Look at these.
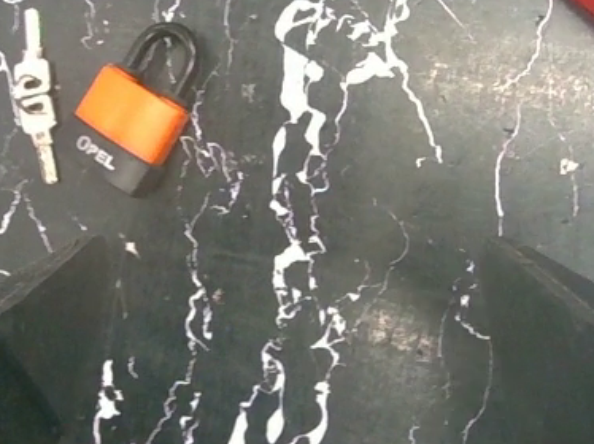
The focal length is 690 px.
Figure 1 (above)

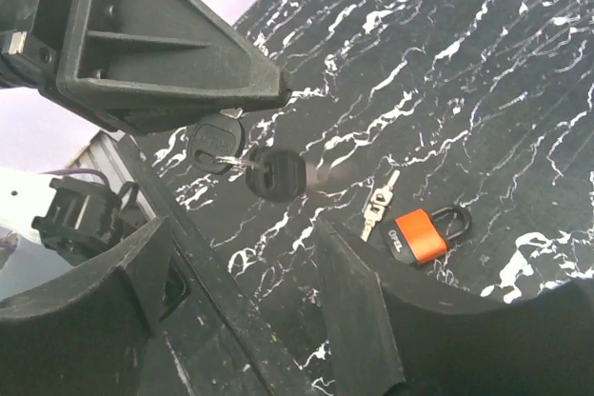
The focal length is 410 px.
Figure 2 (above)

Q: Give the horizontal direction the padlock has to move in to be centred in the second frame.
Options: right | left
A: left
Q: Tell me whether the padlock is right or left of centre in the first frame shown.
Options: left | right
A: left
